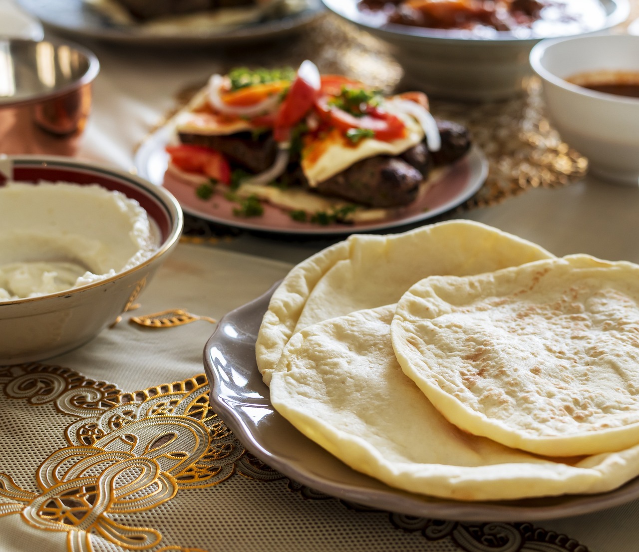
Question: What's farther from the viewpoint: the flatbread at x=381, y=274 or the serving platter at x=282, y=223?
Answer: The serving platter lies farther out.

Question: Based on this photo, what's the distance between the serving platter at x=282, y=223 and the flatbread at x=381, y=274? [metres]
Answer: About 0.138 m.

